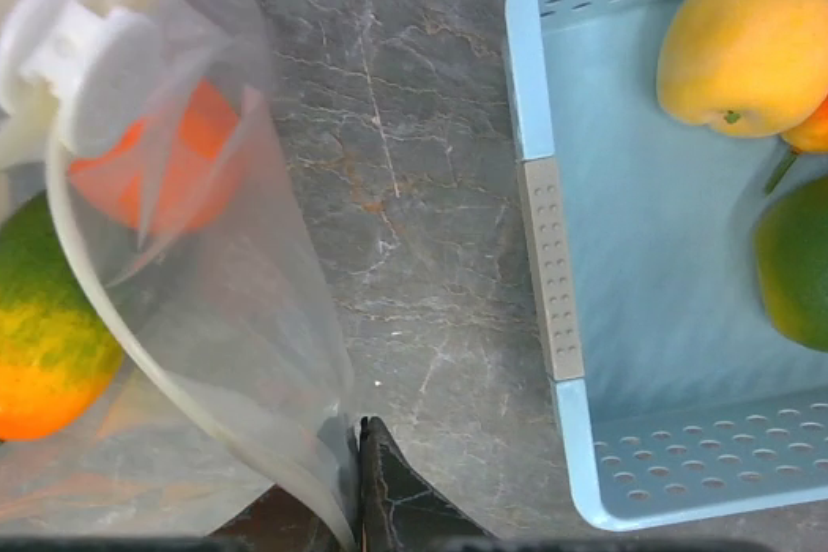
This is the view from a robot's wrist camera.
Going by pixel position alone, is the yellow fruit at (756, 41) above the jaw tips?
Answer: yes
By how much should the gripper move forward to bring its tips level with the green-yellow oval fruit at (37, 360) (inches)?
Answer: 2.5
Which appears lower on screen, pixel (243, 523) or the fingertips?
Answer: pixel (243, 523)
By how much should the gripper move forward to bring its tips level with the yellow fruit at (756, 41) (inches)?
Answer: 5.7
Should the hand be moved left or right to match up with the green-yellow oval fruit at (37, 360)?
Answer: left
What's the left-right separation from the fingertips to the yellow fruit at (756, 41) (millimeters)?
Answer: 145 right
